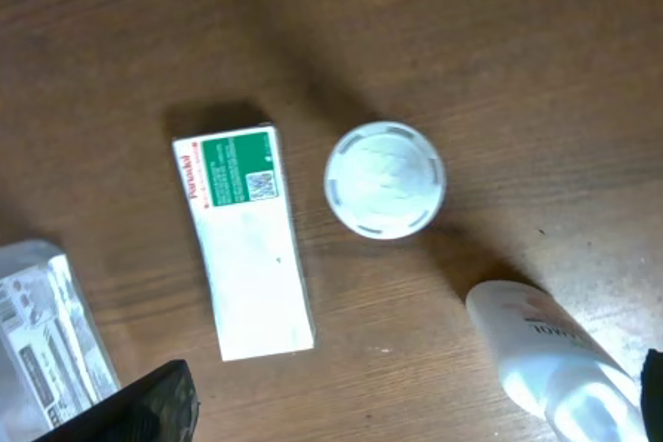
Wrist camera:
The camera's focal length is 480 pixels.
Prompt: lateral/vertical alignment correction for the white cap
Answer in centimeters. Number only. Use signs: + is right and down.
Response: (-0.4, -2.3)

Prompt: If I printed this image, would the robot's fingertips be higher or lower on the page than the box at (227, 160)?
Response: lower

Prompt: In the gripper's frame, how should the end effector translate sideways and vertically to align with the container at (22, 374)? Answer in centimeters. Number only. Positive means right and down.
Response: (-17.2, 8.7)

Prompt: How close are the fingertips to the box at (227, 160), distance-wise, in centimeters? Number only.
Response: 18.1

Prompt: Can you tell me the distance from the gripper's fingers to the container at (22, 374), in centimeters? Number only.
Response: 21.5

